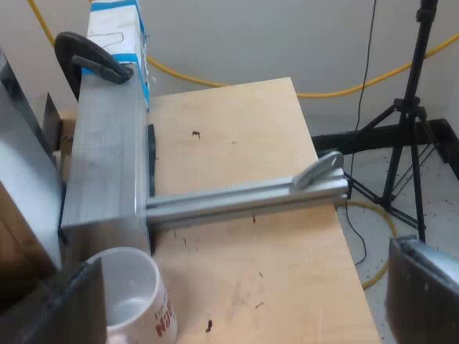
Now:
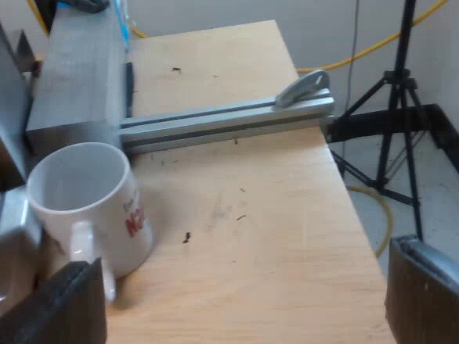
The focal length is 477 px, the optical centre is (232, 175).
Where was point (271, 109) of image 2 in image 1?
[288, 190]
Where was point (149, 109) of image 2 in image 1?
[171, 180]
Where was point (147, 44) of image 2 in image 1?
[167, 101]
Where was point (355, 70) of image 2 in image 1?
[365, 90]
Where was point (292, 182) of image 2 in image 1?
[307, 267]
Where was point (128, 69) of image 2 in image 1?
[149, 133]
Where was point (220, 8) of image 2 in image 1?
[233, 35]
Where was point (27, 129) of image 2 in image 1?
[62, 222]
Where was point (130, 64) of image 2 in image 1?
[151, 126]
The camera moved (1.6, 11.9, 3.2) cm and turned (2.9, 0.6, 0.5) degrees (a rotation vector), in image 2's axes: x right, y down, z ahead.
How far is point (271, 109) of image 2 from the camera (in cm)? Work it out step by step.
Match in image 1: (288, 190)
Lens distortion: small
Without the rotation = (288, 190) rotated by (-2.9, -0.6, -0.5) degrees = (283, 214)
Shift in y = 214 − 109 = 105 px
Pixels from centre = 214 − 175 = 39 px
Depth = (focal length × move down − pixels from centre × move ahead) ÷ shift = (477 × 11.9 − 39 × 3.2) ÷ 105 = (5676.3 − 124.8) ÷ 105 = 5551.5 ÷ 105 = 52.9 cm
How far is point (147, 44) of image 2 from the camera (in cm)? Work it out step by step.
Match in image 1: (167, 101)
Lens distortion: small
Without the rotation = (167, 101) rotated by (-2.9, -0.6, -0.5) degrees = (162, 126)
Shift in y = 126 − 44 = 82 px
Pixels from centre = 126 − 175 = -49 px
Depth = (focal length × move down − pixels from centre × move ahead) ÷ shift = (477 × 11.9 − (-49) × 3.2) ÷ 82 = (5676.3 − (-156.8)) ÷ 82 = 5833.1 ÷ 82 = 71.1 cm
